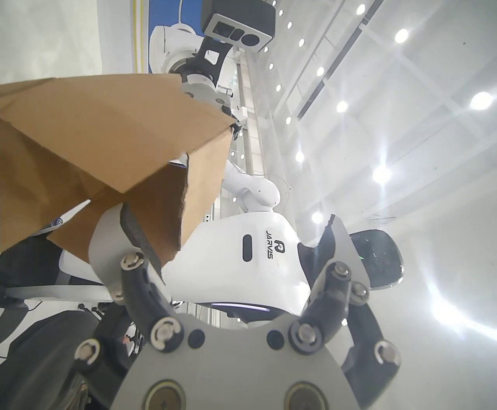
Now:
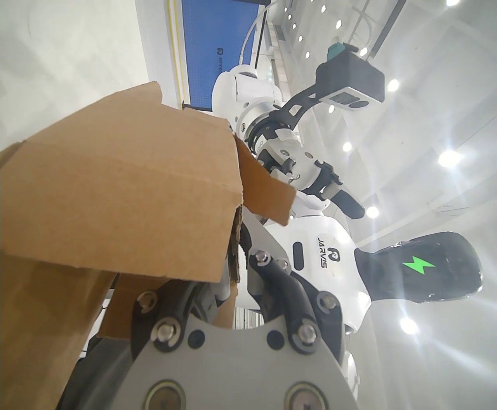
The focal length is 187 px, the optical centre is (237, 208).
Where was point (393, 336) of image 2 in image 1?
hidden
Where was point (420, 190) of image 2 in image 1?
[356, 200]
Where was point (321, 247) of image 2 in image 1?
[269, 240]
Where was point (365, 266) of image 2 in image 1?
[306, 259]
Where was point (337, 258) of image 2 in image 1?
[282, 250]
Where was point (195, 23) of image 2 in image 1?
[162, 10]
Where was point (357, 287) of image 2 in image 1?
[299, 277]
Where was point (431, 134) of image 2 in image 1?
[369, 153]
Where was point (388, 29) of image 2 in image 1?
[343, 55]
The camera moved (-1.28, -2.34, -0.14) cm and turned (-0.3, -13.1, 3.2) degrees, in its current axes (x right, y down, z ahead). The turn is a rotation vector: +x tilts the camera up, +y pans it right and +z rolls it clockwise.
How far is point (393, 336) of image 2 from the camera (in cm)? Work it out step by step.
Match in image 1: hidden, so can't triangulate
Depth by eye ~ 310.1 cm
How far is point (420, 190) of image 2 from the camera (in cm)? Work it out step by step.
Match in image 1: (356, 200)
Lens distortion: too large to triangulate
Depth by eye ~ 335.7 cm
